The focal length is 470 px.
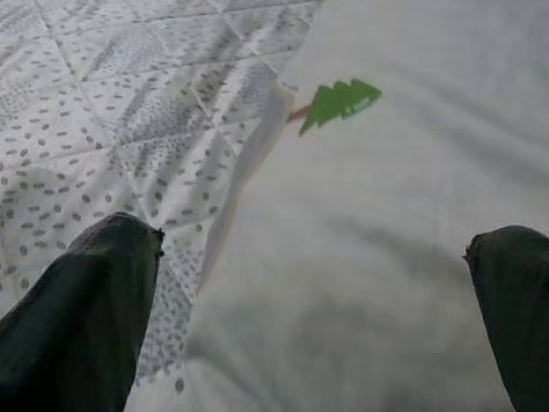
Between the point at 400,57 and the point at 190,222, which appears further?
the point at 190,222

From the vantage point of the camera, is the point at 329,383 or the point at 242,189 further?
the point at 242,189

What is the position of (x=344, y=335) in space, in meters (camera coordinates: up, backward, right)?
(-0.052, -0.188, 0.028)

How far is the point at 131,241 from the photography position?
0.289 feet

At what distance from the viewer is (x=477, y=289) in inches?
4.02

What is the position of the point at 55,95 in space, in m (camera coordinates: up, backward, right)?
(0.099, -0.432, -0.197)

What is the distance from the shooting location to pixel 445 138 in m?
0.199

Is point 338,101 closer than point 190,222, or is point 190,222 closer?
point 338,101

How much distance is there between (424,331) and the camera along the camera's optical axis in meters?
0.173

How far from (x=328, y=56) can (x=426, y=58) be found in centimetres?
7.0

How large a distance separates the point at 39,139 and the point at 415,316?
0.338 metres

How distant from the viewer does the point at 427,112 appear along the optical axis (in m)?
0.211

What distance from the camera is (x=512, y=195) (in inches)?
6.81

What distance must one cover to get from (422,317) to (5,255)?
27.1 centimetres

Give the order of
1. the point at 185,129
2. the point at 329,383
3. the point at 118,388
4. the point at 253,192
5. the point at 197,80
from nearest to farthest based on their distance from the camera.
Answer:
the point at 118,388 < the point at 329,383 < the point at 253,192 < the point at 185,129 < the point at 197,80

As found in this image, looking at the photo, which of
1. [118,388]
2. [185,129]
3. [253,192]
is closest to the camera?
[118,388]

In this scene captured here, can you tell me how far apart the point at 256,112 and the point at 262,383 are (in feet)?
0.947

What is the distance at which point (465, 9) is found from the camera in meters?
0.256

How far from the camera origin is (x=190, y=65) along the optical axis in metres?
0.488

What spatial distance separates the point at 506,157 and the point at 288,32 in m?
0.419

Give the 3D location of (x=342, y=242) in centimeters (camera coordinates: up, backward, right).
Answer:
(-1.5, -19.5, 2.8)

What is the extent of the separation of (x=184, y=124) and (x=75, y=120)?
0.092 meters

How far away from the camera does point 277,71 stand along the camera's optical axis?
49.8 centimetres
